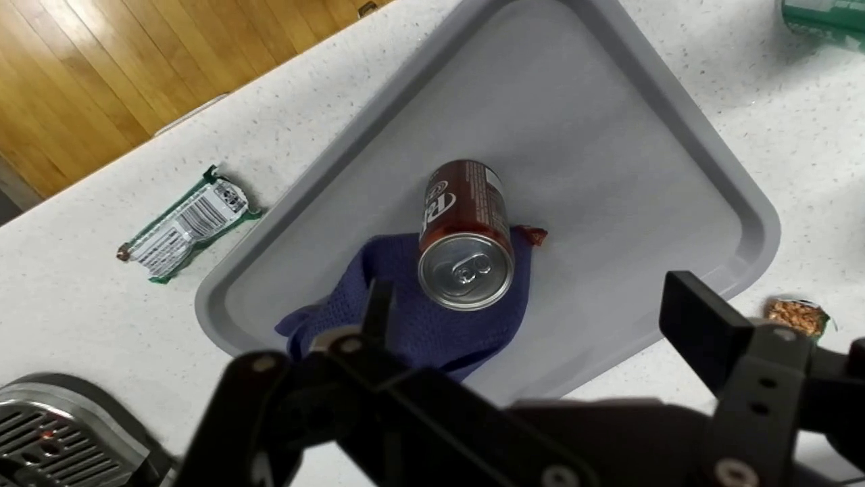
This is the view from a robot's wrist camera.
**So how far is the grey tray at pixel <574, 115> from the dark red soda can at pixel <466, 203>? Answer in a sentence.**
A string stretched from the grey tray at pixel <574, 115> to the dark red soda can at pixel <466, 203> would measure 4.3 inches.

**Let me know the depth of the crumpled purple cloth at pixel <466, 338>. Answer in a sentence.**
Looking through the camera, the crumpled purple cloth at pixel <466, 338> is about 15.1 inches away.

**Let me know whether the dark red soda can at pixel <466, 203> exceeds 0.9 inches in width. Yes or no?**
Yes.

**Nearer to camera: the dark red soda can at pixel <466, 203>, or the grey tray at pixel <574, 115>? Answer in a sentence.**
Between the dark red soda can at pixel <466, 203> and the grey tray at pixel <574, 115>, the one closer to the camera is the dark red soda can.

